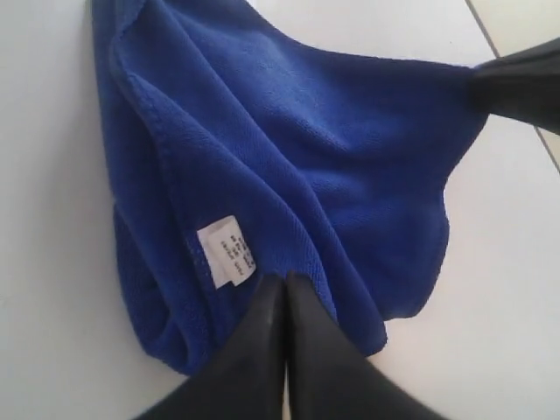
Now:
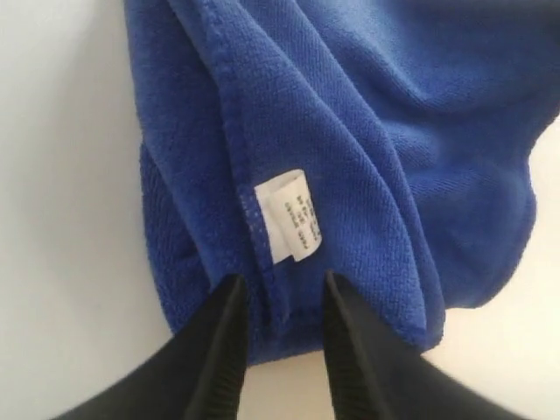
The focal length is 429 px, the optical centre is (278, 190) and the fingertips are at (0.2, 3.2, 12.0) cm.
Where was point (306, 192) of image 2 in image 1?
[238, 232]
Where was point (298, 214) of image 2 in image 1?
[233, 249]
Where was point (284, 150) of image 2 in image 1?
[217, 202]
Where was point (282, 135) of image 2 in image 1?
[213, 191]
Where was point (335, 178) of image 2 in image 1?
[262, 220]
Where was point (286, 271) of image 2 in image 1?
[227, 293]
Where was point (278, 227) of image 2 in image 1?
[217, 260]
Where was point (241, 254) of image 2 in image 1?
[189, 282]
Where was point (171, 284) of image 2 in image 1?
[139, 311]
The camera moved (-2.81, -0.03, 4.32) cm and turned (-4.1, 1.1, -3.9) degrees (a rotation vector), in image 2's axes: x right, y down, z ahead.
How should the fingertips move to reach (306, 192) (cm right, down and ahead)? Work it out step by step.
Match in image 1: (238, 232)
Lens distortion: small
Corrected for the turn = (238, 232) rotated by (4.1, -1.1, 3.9) degrees = (228, 198)
Disparity in x = 228 − 306 = -78 px
Pixels from centre = 228 − 278 = -50 px
Depth = (focal length × move right − pixels from centre × move ahead) / disparity = (429 × (-2.81) − (-50) × 4.32) / (-78) = (-1205.49 − (-216)) / (-78) = -989.49 / (-78) = 12.7 cm
Right of the camera = (x − centre x) × depth / focal length = (306 − 278) × 12.7 / 429 = 0.8 cm
Down from the camera = (y − centre y) × depth / focal length = (192 − 190) × 12.7 / 429 = 0.1 cm
From the fingertips = (right, down, depth) − fingertips = (0.8, 0.1, 12.7) − (0.2, 3.2, 12.0) = (0.6, -3.1, 0.7) cm
Between the fingers? no
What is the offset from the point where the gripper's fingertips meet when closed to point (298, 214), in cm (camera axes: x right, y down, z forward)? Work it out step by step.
Match in image 1: (233, 249)
Lens distortion: small
Corrected for the turn = (233, 249) rotated by (4.1, -1.1, 3.9) degrees = (222, 215)
Disparity in x = 222 − 298 = -76 px
Pixels from centre = 222 − 278 = -56 px
Depth = (focal length × move right − pixels from centre × move ahead) / disparity = (429 × (-2.81) − (-56) × 4.32) / (-76) = (-1205.49 − (-241.92)) / (-76) = -963.57 / (-76) = 12.7 cm
Right of the camera = (x − centre x) × depth / focal length = (298 − 278) × 12.7 / 429 = 0.6 cm
Down from the camera = (y − centre y) × depth / focal length = (214 − 190) × 12.7 / 429 = 0.7 cm
From the fingertips = (right, down, depth) − fingertips = (0.6, 0.7, 12.7) − (0.2, 3.2, 12.0) = (0.4, -2.5, 0.7) cm
Between the fingers? no
